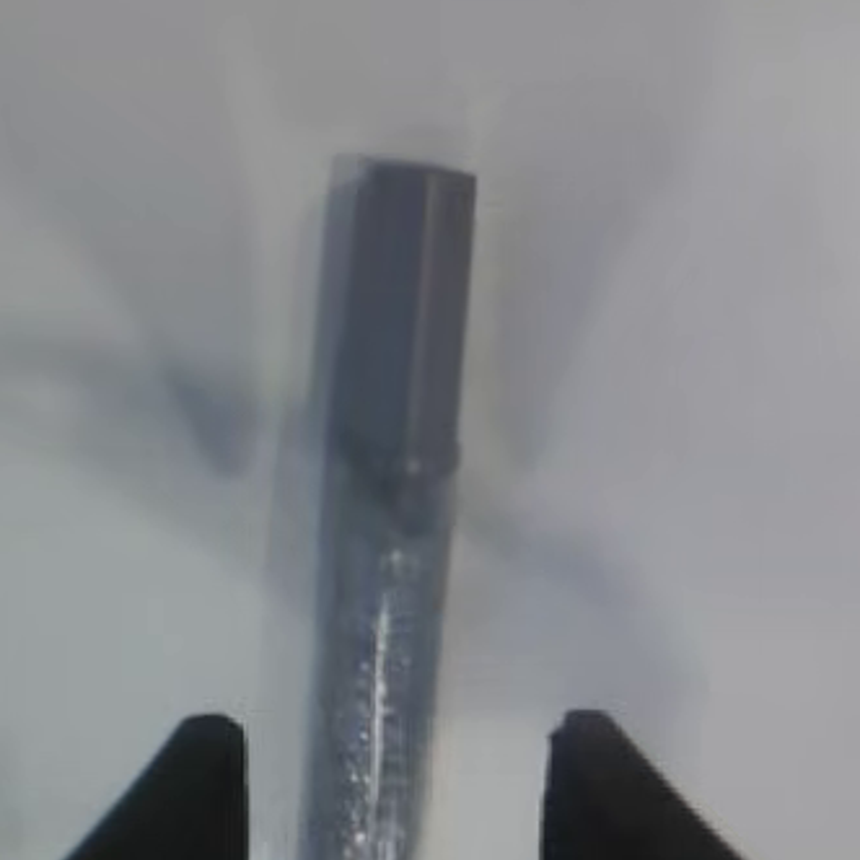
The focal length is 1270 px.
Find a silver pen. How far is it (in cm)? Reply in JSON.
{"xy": [384, 747], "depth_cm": 15.2}
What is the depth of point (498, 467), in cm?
15.0
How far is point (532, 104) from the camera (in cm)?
13.9
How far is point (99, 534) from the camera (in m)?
0.153
